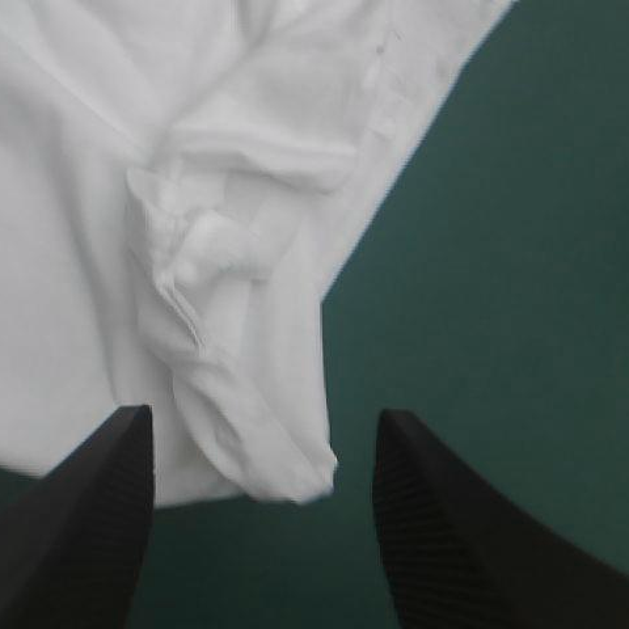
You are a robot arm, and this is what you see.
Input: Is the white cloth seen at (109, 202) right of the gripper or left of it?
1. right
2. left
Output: 2
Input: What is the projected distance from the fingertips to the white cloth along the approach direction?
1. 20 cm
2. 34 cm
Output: 1
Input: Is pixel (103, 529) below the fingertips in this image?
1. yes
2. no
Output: 1
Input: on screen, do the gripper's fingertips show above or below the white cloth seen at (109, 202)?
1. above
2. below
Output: 2
